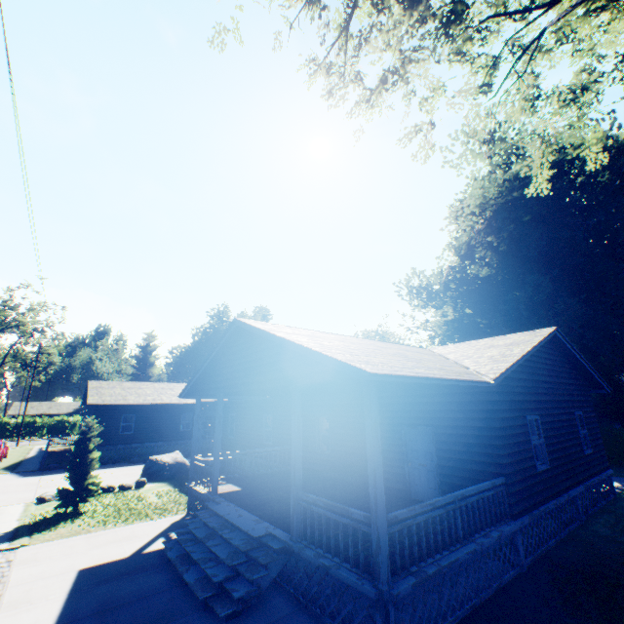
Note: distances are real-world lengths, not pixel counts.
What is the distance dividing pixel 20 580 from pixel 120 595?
116 inches

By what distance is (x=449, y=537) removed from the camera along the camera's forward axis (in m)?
7.21

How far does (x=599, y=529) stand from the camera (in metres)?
10.1

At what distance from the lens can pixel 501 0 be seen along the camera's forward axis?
7867mm

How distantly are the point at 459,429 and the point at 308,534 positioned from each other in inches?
212

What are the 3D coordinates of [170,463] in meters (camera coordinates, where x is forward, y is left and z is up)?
(18.69, 8.50, -9.08)

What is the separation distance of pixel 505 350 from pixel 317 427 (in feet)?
27.9

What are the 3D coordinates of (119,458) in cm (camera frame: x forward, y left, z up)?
(2419, 1493, -1138)

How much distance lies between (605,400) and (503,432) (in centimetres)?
2526

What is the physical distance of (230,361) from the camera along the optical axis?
11344mm

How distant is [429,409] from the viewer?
33.6 ft

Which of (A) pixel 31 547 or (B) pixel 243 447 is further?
(B) pixel 243 447

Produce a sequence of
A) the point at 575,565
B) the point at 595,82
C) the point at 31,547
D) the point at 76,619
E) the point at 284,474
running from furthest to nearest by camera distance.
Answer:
the point at 284,474 > the point at 595,82 > the point at 31,547 > the point at 575,565 > the point at 76,619

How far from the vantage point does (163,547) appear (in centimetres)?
934

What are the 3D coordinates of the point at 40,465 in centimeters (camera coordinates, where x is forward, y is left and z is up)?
(2312, 2013, -1138)

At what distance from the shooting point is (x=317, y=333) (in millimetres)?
10844

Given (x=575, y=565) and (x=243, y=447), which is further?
(x=243, y=447)

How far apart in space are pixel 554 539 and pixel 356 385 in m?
7.50

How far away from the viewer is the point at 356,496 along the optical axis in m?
10.5

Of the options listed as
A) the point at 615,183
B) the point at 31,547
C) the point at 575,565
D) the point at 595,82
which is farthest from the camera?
the point at 615,183

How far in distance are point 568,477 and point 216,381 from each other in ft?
42.6

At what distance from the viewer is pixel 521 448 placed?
9.11 metres
